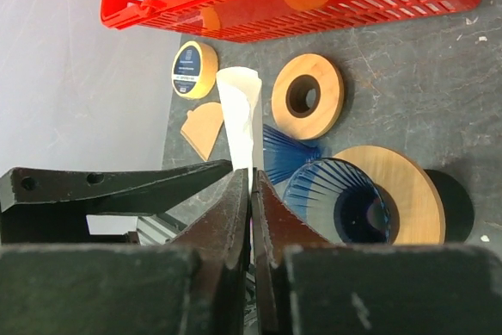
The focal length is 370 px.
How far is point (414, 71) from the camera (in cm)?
43.3
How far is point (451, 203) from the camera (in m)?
0.378
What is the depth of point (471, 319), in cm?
3.0
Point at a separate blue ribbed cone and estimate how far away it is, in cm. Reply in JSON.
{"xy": [333, 198], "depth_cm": 32.1}
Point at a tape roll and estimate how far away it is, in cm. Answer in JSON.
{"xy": [308, 96], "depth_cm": 54.3}
